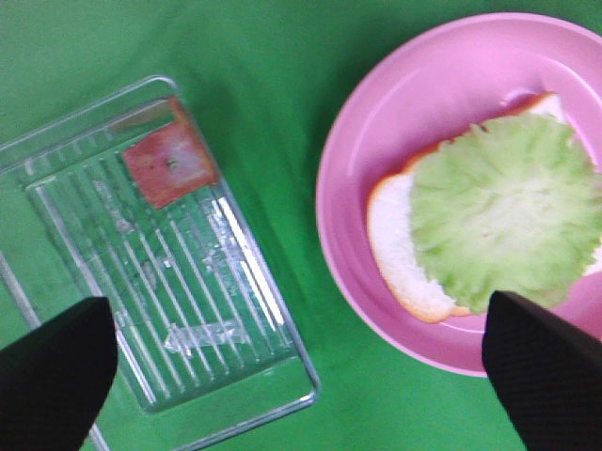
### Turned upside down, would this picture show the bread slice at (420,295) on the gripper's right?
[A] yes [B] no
B

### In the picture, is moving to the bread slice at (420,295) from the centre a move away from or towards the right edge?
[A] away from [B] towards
B

